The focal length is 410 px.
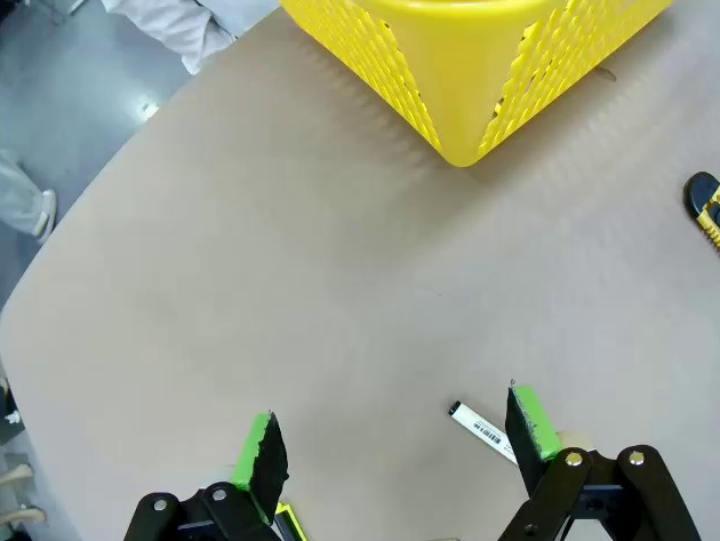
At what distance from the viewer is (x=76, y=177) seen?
1.512 m

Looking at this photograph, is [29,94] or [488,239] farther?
[29,94]

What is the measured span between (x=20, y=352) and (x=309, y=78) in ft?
1.277

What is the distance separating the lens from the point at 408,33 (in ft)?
0.373

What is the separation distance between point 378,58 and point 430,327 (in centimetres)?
15.2

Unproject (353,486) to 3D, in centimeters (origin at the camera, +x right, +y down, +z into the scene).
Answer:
(-0.4, 13.5, 23.6)

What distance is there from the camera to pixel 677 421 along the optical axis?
198 millimetres

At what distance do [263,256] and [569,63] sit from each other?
22.4 cm

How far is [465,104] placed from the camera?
0.511 feet

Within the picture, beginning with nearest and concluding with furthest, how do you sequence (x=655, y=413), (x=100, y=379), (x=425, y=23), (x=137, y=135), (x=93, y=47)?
(x=425, y=23) → (x=655, y=413) → (x=100, y=379) → (x=137, y=135) → (x=93, y=47)

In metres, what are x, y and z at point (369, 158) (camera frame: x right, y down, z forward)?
(0.006, -0.074, 0.267)

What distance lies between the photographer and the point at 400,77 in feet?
0.584

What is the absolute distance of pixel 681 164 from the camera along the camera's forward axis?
0.727 ft

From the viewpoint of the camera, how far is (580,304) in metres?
0.226

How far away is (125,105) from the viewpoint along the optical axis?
4.983 ft

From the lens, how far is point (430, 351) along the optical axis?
24.0cm

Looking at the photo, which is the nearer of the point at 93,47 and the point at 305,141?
the point at 305,141

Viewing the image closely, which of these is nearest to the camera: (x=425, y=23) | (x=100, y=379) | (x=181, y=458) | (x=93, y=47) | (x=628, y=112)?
(x=425, y=23)

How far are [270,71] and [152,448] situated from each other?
30.7 centimetres

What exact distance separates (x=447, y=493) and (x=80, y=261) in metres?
0.347

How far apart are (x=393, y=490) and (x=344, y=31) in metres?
0.264

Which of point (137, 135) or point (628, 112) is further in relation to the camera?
point (137, 135)

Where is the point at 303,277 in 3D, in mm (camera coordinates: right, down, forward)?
(-36, 4, 264)
